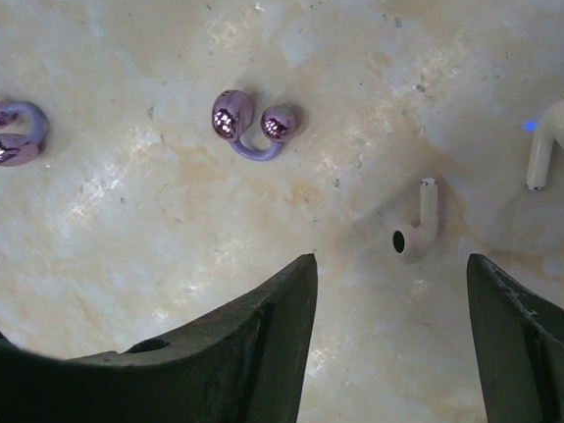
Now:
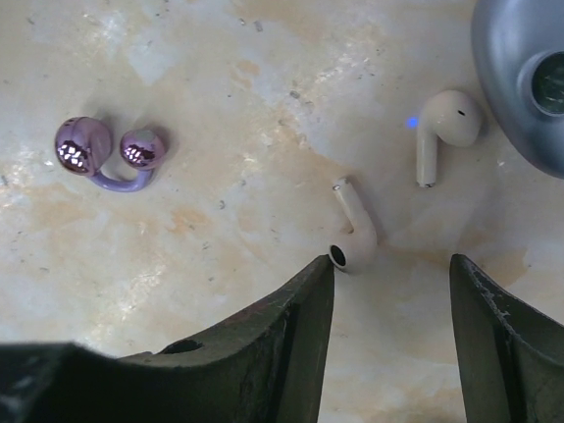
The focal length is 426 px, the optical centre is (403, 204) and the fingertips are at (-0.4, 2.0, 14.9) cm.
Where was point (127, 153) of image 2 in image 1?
[266, 125]
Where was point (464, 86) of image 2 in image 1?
out of view
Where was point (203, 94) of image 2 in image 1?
[338, 80]
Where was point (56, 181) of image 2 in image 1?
[201, 144]
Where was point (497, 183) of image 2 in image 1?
out of view
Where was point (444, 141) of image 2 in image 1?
[561, 147]
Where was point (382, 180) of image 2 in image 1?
[490, 178]
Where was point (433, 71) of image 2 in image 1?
[559, 77]
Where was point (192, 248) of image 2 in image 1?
[303, 220]
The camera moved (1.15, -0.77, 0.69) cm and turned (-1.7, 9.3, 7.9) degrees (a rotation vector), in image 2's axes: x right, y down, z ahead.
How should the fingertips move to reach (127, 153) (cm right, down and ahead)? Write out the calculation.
Same point in image 1: (266, 125)
Lens distortion: too large to triangulate
Depth by eye ≈ 13.1 cm
Right of the camera = (x - centre x) · depth / focal length = (127 - 403) · 13.1 / 426 = -8.5 cm
Down from the camera = (y - centre y) · depth / focal length = (153 - 204) · 13.1 / 426 = -1.6 cm
Offset = (right, down, depth) - fingertips = (-8.5, -1.6, 13.1) - (-0.4, 2.0, 14.9) = (-8.1, -3.6, -1.8) cm
Would the fingertips close on that exact spot? no
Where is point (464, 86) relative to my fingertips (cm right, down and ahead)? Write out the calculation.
Same point in image 1: out of view, so can't triangulate
Depth by eye ≈ 13.1 cm
Right of the camera = (x - centre x) · depth / focal length = (464 - 403) · 13.1 / 426 = 1.9 cm
Down from the camera = (y - centre y) · depth / focal length = (86 - 204) · 13.1 / 426 = -3.6 cm
Offset = (right, down, depth) - fingertips = (1.9, -3.6, 13.1) - (-0.4, 2.0, 14.9) = (2.3, -5.6, -1.8) cm
Would the fingertips close on that exact spot? no
